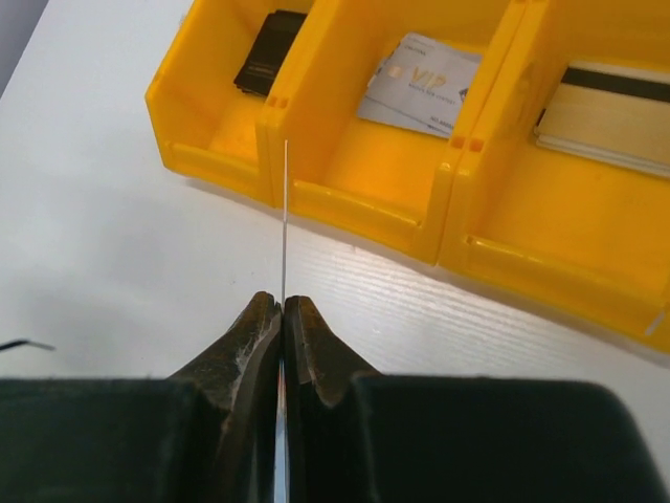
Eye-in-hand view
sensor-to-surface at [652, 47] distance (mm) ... 276
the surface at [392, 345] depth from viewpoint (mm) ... 299
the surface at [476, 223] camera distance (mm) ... 266
